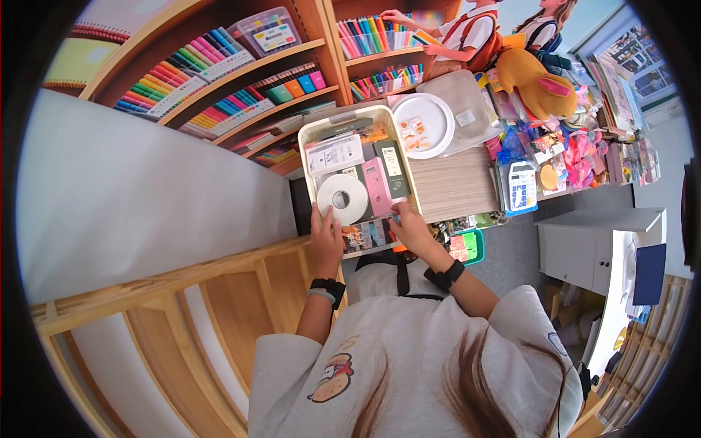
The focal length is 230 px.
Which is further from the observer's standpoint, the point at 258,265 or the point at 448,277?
the point at 258,265

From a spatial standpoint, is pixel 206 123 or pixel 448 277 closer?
pixel 448 277

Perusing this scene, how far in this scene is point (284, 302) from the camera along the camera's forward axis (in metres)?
0.76

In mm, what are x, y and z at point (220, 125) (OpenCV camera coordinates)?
(-405, -263, 532)

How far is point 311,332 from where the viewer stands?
373mm

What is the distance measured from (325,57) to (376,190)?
32.9cm

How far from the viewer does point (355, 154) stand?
20.68 inches

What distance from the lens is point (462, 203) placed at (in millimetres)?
600

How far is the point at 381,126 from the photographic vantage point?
59.7 centimetres

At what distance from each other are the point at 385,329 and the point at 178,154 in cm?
67.1

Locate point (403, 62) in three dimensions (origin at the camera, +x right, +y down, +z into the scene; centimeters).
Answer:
(11.2, -38.4, 46.2)

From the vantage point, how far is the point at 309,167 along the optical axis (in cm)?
54.8

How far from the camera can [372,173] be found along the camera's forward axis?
52.9cm

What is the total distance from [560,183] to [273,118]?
3.294ft

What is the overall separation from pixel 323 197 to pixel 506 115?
0.58m

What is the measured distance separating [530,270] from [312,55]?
1.84 m

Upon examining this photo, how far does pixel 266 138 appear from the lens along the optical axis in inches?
29.57

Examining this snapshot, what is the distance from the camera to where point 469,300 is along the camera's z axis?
0.34 meters

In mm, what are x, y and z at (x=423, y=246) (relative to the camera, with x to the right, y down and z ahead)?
(117, 57, 392)

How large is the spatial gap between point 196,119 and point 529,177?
967 millimetres
